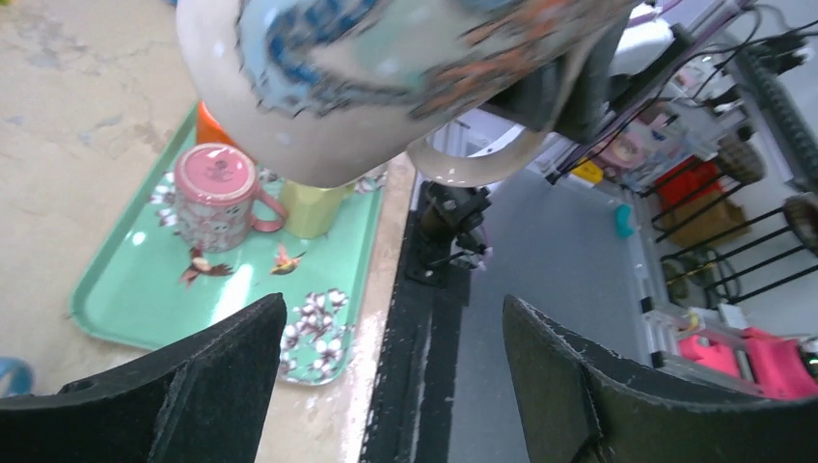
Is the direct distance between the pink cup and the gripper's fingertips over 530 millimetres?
no
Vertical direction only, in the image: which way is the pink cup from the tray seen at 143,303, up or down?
up
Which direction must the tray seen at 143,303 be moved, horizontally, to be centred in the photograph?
right
